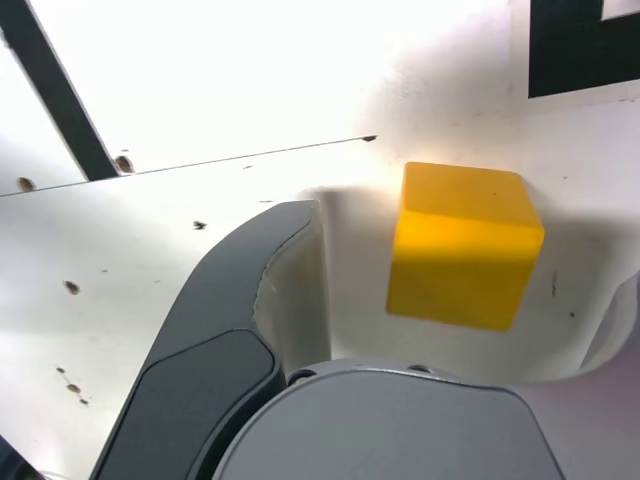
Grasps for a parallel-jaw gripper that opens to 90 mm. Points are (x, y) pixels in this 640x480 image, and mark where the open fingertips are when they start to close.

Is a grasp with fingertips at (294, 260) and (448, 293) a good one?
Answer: No

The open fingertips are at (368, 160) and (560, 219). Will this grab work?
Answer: Yes

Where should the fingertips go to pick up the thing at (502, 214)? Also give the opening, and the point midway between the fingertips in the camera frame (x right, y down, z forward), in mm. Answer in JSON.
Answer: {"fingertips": [[362, 222], [543, 246]], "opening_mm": 64, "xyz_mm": [48, -2, 142]}

